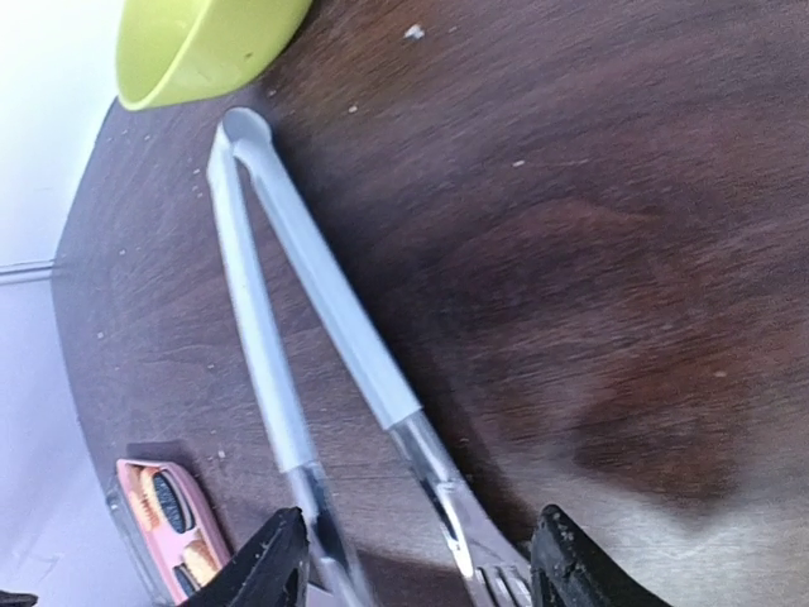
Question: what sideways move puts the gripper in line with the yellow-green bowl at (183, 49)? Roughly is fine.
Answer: 7 centimeters to the left.

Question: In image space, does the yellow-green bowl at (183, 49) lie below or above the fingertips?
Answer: Above.

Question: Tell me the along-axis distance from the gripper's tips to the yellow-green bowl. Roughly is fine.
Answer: Approximately 5 centimeters.

